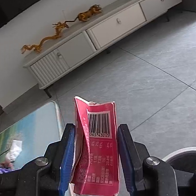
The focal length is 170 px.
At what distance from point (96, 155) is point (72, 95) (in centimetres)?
138.4

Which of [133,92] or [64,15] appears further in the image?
[64,15]

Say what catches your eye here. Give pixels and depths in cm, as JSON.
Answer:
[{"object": "pink barcode packet", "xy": [99, 146], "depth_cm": 12.3}]

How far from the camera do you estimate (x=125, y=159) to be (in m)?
0.093

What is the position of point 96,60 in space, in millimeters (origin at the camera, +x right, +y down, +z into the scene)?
(-10, -386, 1743)

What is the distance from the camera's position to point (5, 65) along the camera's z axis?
1.602m

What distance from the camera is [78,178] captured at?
112 mm

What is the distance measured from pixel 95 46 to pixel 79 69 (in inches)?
13.38

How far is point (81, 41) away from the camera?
4.862 feet

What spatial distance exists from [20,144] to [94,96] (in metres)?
0.900

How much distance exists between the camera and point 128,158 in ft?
0.290

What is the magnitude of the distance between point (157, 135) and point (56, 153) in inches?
32.57

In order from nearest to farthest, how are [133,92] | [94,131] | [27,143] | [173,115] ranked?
[94,131] < [27,143] < [173,115] < [133,92]

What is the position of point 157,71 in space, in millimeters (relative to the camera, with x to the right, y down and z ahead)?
(431, -190, 1192)

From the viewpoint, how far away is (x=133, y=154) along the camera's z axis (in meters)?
0.089

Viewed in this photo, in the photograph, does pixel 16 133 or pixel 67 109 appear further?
pixel 67 109

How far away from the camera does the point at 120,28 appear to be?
1.548m

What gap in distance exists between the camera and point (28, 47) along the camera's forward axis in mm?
1479
